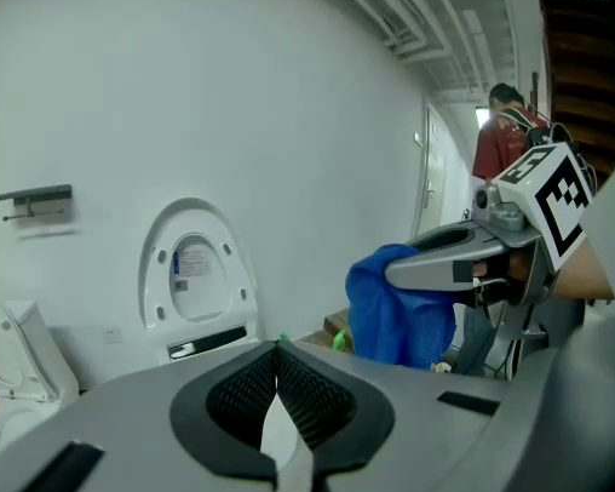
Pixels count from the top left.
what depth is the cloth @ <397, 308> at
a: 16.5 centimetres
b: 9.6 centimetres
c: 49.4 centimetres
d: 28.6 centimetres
a: 16.5 centimetres
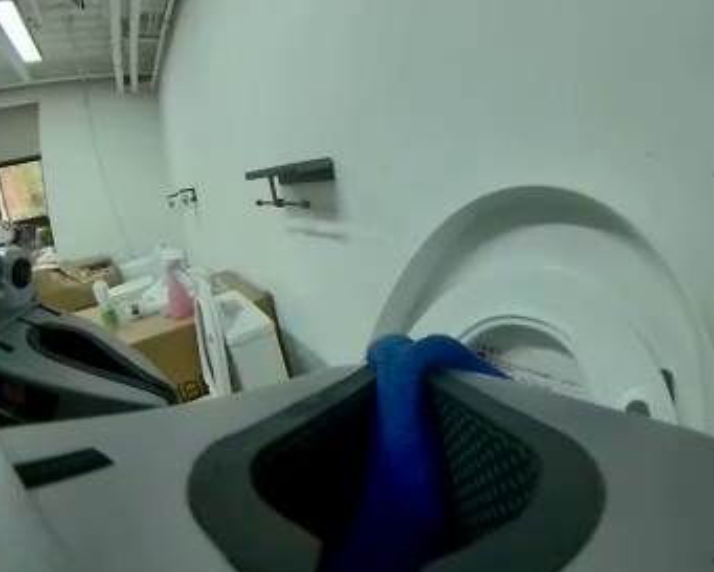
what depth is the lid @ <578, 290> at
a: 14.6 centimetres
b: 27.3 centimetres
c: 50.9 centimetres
b: 27.3 centimetres
